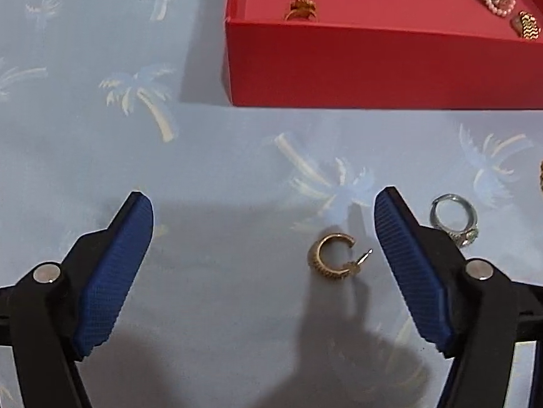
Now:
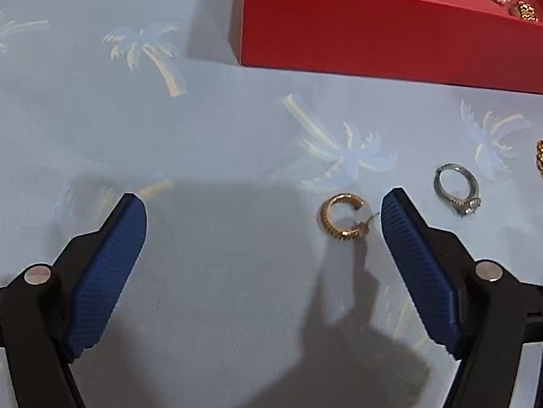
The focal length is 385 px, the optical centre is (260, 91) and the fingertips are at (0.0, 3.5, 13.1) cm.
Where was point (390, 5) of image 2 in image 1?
[382, 35]
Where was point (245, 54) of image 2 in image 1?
[236, 95]
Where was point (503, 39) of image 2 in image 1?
[503, 58]
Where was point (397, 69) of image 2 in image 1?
[391, 99]
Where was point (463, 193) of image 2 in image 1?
[460, 224]
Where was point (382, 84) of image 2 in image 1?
[377, 115]
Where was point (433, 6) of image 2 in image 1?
[426, 34]
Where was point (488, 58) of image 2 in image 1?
[484, 80]
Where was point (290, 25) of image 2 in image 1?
[276, 65]
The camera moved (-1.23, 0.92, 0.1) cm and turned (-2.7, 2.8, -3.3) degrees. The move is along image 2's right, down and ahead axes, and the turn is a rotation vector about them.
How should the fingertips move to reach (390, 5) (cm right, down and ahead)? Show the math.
Match in image 1: (382, 35)
Lens distortion: too large to triangulate
Estimated depth ≈ 14.5 cm
Right of the camera ≈ 5.2 cm
Down from the camera ≈ -3.4 cm
Offset = (right, down, depth) − fingertips = (5.2, -3.4, 14.5) − (0.0, 3.5, 13.1) = (5.2, -6.9, 1.4) cm
If I closed now, would that point be between the fingertips? no
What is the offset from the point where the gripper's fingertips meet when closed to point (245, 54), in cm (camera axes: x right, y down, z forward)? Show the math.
Match in image 1: (236, 95)
Lens distortion: small
With the camera's turn undone = (236, 95) rotated by (2.7, -2.8, 3.3) degrees = (217, 75)
Disparity in x = 217 − 245 = -28 px
Pixels from centre = 217 − 260 = -43 px
Depth = (focal length × move right − pixels from centre × move ahead) ÷ disparity = (385 × (-1.23) − (-43) × 0.1) ÷ (-28) = (-473.55 − (-4.3)) ÷ (-28) = -469.25 ÷ (-28) = 16.8 cm
Right of the camera = (x − centre x) × depth ÷ focal length = (245 − 260) × 16.8 ÷ 385 = -0.7 cm
Down from the camera = (y − centre y) × depth ÷ focal length = (54 − 91) × 16.8 ÷ 385 = -1.6 cm
Offset = (right, down, depth) − fingertips = (-0.7, -1.6, 16.8) − (0.0, 3.5, 13.1) = (-0.7, -5.1, 3.7) cm
If I closed now, would that point be between the fingertips? no
